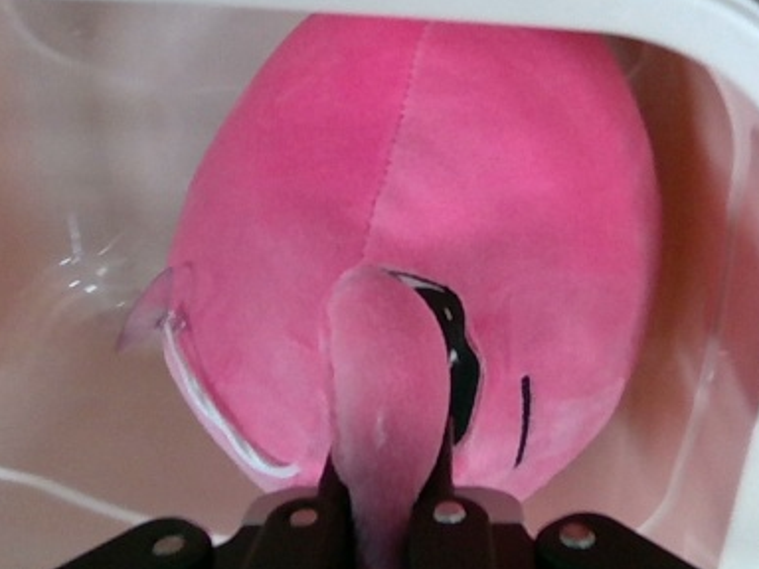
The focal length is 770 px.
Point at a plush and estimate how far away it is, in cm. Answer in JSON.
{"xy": [416, 245], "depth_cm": 16.2}
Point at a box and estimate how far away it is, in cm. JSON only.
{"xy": [20, 91], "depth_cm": 32.9}
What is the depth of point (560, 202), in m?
0.179
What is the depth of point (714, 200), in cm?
21.5
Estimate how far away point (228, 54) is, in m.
0.317
